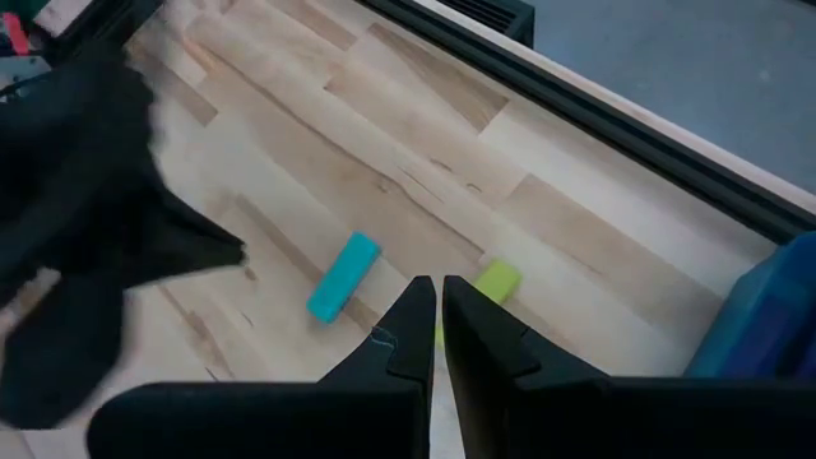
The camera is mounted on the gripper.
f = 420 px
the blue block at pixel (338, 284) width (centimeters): 3
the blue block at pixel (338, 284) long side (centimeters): 8
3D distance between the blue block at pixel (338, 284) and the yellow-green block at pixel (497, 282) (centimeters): 13
